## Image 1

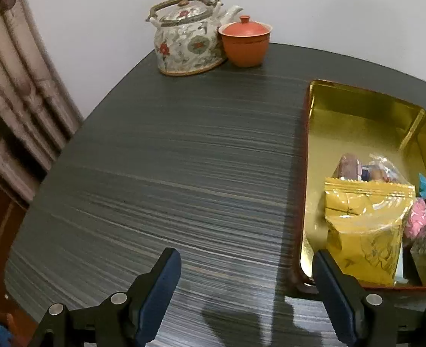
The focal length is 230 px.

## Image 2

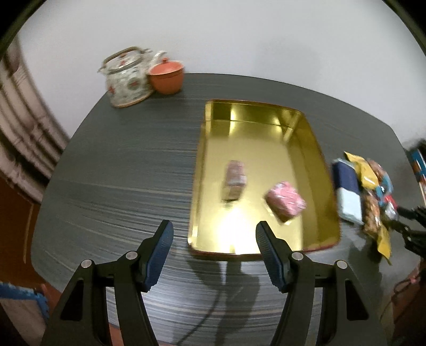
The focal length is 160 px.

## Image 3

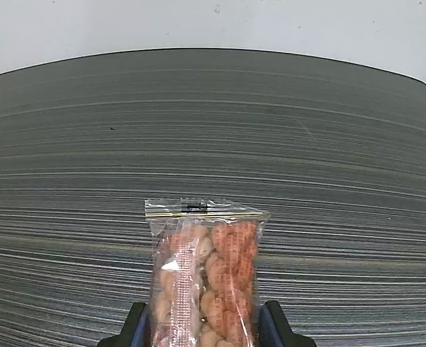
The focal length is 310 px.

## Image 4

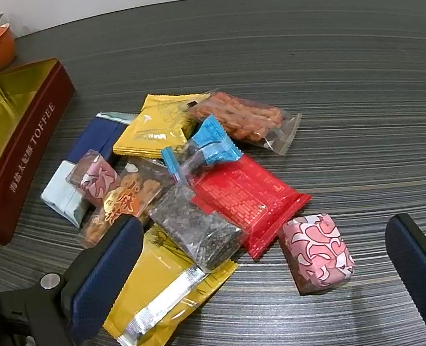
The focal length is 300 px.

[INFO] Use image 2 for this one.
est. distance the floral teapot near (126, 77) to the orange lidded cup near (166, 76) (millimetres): 92
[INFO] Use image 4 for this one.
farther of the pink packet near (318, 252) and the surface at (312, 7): surface at (312, 7)
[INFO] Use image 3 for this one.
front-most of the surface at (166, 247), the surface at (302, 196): surface at (166, 247)
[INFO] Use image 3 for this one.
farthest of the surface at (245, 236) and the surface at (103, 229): surface at (103, 229)
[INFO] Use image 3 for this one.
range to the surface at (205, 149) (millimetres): 242
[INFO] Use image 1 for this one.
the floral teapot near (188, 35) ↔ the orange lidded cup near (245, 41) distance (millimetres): 90
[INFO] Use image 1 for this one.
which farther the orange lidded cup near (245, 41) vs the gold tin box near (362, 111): orange lidded cup
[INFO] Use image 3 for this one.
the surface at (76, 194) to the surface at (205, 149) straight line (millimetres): 103
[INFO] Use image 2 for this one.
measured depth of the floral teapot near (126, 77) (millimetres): 272
